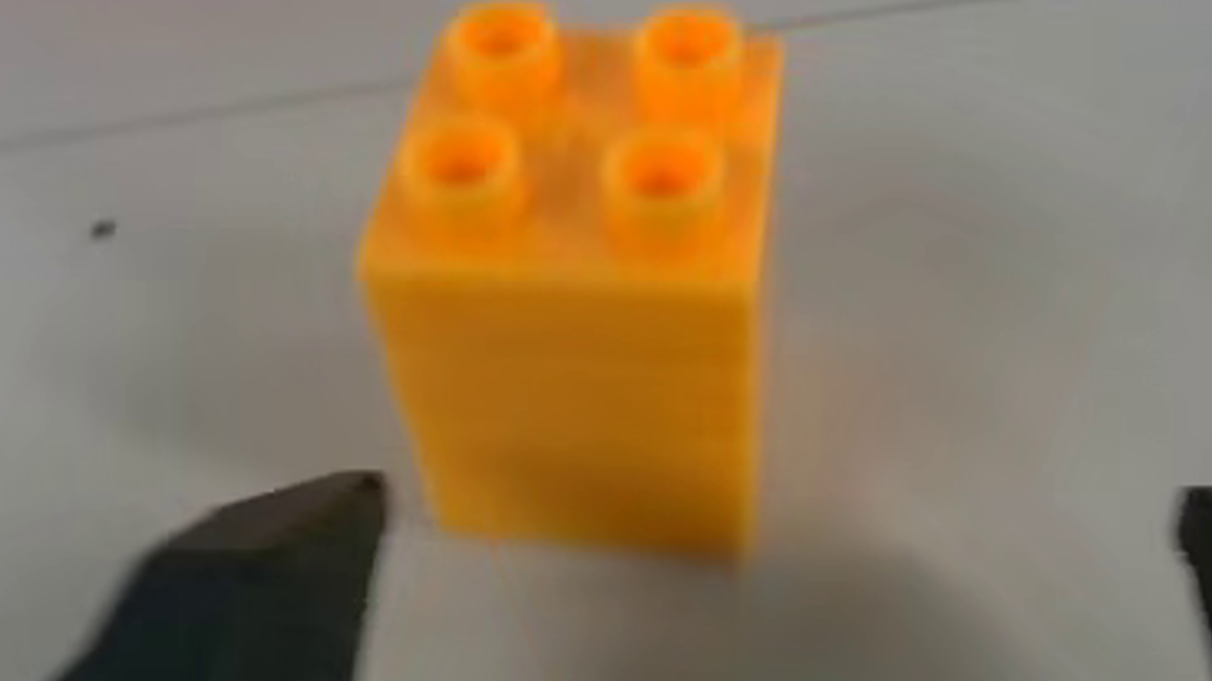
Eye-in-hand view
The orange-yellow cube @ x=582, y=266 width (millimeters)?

Approx. 34 millimeters

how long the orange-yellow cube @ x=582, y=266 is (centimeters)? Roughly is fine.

Approx. 5 centimeters

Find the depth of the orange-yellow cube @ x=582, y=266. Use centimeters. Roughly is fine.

Approx. 11 centimeters

